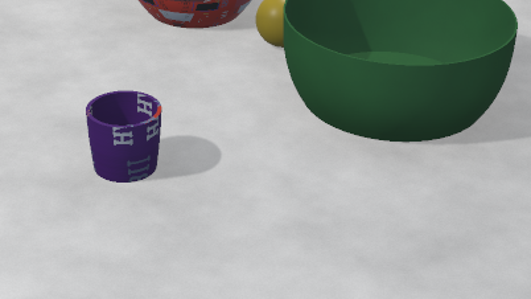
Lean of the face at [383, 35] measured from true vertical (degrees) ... 23°
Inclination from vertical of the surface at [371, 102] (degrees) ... 10°
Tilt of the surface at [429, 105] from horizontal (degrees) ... 81°
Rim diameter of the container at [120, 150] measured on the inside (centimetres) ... 4 cm
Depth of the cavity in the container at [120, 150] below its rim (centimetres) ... 3 cm
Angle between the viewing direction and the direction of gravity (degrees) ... 59°
